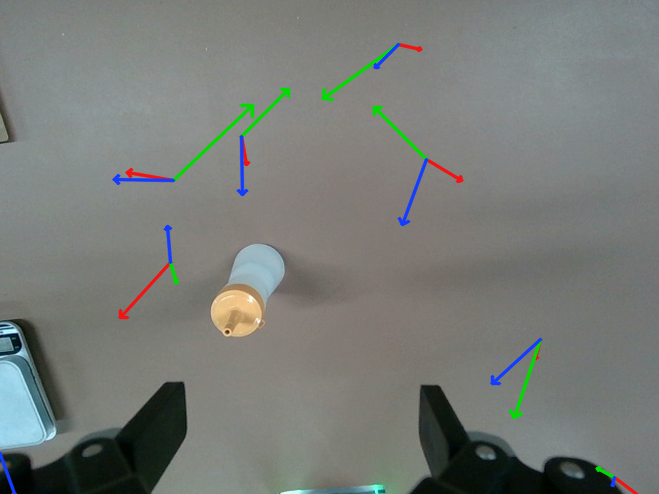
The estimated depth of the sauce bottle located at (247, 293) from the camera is 41.0 centimeters.
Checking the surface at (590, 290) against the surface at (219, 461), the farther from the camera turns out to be the surface at (219, 461).
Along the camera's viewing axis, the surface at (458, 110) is 50.6 centimeters out.
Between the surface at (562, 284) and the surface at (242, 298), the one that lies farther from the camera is the surface at (562, 284).
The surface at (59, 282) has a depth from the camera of 57.5 centimeters.
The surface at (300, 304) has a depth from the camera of 57.9 centimeters.
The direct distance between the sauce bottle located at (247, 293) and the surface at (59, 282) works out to 35.2 centimeters.
